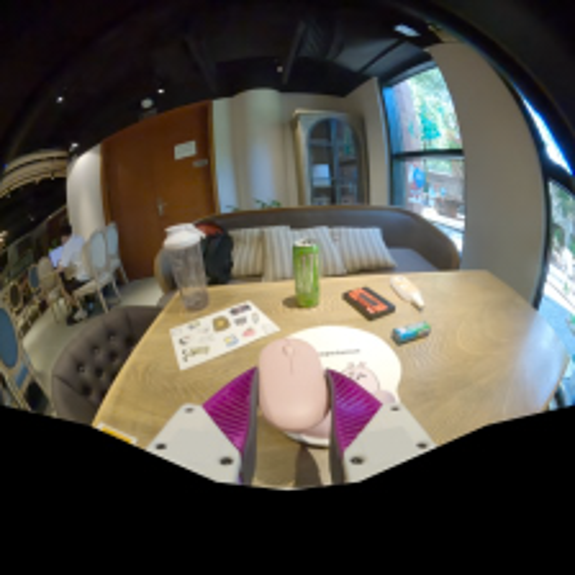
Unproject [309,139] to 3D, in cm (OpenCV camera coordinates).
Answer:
(24.5, -168.5, 216.8)

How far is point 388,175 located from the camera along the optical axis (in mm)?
2060

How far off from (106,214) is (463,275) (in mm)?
3900

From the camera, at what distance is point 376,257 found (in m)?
1.208

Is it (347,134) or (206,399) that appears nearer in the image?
(206,399)

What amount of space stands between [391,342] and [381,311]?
9.0 centimetres

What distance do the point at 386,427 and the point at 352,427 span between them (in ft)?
0.050

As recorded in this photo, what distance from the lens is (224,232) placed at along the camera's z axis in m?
1.477

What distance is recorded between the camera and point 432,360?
320 millimetres

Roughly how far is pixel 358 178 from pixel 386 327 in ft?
8.575

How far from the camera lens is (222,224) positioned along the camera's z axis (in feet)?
5.097

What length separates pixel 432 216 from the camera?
1657 mm

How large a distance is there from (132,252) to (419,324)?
3569mm

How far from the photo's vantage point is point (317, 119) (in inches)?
80.04

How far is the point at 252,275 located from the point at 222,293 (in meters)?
0.682

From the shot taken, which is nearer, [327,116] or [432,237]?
[432,237]

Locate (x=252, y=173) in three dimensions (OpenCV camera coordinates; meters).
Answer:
(-0.442, -1.434, 2.558)

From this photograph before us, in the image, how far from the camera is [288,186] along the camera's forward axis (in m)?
2.684

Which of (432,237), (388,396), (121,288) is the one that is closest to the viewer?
(388,396)

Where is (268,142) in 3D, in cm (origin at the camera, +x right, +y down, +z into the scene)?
(-25.0, -183.4, 242.1)

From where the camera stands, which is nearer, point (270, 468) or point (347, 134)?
point (270, 468)

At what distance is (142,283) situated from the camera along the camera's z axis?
2741 mm

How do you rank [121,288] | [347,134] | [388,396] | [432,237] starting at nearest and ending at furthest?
[388,396] → [432,237] → [347,134] → [121,288]
